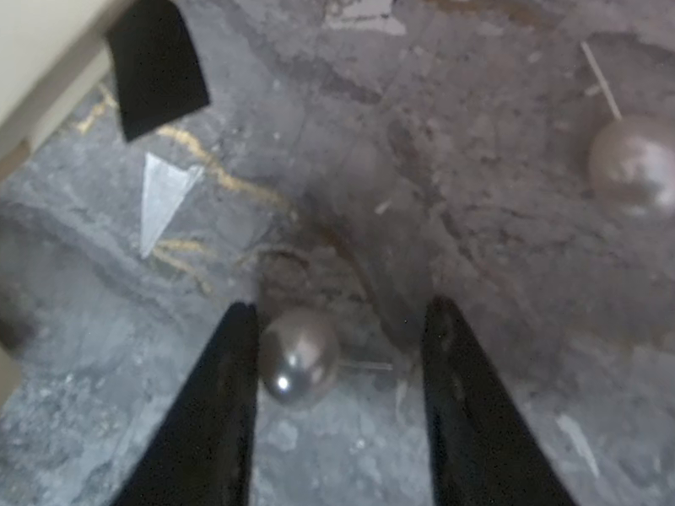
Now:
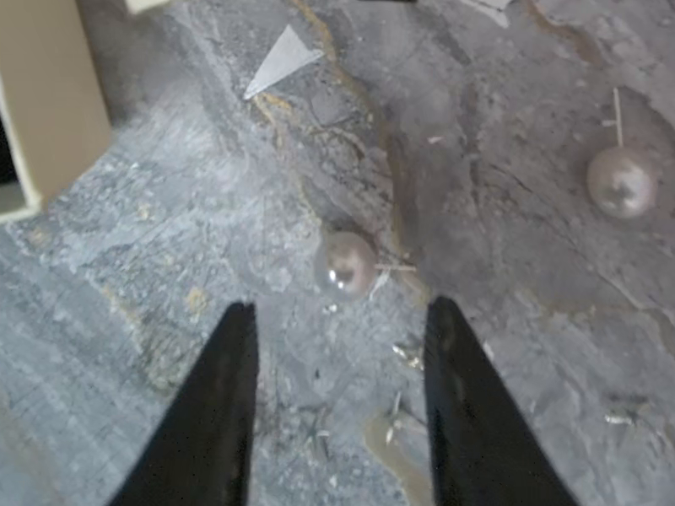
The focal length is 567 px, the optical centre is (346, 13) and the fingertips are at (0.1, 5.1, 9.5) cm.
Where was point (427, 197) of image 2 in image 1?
[407, 278]
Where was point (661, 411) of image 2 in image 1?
out of view
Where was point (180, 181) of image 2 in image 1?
[124, 375]
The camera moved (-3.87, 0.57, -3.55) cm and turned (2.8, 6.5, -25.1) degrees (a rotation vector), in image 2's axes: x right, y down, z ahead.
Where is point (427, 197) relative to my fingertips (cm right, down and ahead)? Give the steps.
Same point in image 1: (407, 278)
Lens distortion: small
With the camera's turn undone = (407, 278) rotated by (-2.8, -6.5, 25.1) degrees = (217, 300)
Parallax in x = 217 - 427 = -210 px
Pixels from centre = 217 - 346 = -129 px
Depth = (focal length * move right - pixels from centre * move ahead) / parallax = (567 * (-3.87) - (-129) * (-3.55)) / (-210) = (-2194.29 - 457.95) / (-210) = -2652.24 / (-210) = 12.6 cm
Right of the camera ~ 1.8 cm
Down from the camera ~ 3.8 cm
Offset = (right, down, depth) - fingertips = (1.8, 3.8, 12.6) - (0.1, 5.1, 9.5) = (1.7, -1.3, 3.1) cm
Between the fingers? no
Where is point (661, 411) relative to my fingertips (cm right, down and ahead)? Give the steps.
Same point in image 1: out of view, so can't triangulate
Depth ~ 13.4 cm
Right of the camera ~ 7.5 cm
Down from the camera ~ 8.8 cm
Offset = (right, down, depth) - fingertips = (7.5, 8.8, 13.4) - (0.1, 5.1, 9.5) = (7.4, 3.7, 3.9) cm
Between the fingers? no
